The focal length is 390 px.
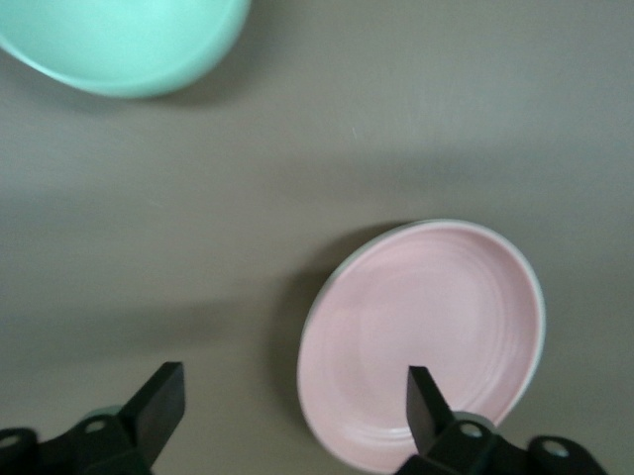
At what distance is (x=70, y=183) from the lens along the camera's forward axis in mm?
240

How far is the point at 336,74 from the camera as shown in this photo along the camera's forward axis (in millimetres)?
255

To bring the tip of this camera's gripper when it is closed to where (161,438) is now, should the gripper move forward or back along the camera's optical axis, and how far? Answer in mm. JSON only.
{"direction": "back", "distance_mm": 32}

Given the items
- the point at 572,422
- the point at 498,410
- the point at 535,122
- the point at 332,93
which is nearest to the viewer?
the point at 332,93

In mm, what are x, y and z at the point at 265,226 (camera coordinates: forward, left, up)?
(269, 38, 11)

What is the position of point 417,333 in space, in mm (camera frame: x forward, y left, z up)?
(293, -74, -71)

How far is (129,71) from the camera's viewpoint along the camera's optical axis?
0.214 metres

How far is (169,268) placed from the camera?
0.862ft

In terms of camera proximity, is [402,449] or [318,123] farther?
[402,449]

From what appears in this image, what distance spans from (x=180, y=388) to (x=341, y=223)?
162 mm

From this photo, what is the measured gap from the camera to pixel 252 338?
11.20 inches

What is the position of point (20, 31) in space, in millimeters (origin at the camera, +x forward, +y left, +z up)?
(186, 146, 103)

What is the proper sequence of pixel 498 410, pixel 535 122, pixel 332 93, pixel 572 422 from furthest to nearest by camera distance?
1. pixel 572 422
2. pixel 498 410
3. pixel 535 122
4. pixel 332 93

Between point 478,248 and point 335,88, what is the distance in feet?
0.501

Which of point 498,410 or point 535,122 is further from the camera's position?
point 498,410

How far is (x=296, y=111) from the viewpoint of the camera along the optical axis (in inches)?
10.07

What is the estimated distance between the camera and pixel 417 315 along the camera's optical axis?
0.950 ft

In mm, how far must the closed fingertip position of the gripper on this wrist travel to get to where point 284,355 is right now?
131

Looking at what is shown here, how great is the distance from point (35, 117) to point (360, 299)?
0.775ft

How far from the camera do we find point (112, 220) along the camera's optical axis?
0.250 meters

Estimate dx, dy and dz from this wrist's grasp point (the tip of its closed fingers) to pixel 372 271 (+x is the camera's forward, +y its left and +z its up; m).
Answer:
(0.107, -0.048, 0.041)

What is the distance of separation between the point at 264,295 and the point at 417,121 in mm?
166

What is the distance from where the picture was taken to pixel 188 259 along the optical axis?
0.264 metres

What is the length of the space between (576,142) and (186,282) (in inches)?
12.28

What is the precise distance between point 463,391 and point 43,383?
31.3 centimetres

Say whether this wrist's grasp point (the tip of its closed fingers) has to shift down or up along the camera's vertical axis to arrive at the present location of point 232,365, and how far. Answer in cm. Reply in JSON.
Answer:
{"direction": "down", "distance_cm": 3.0}
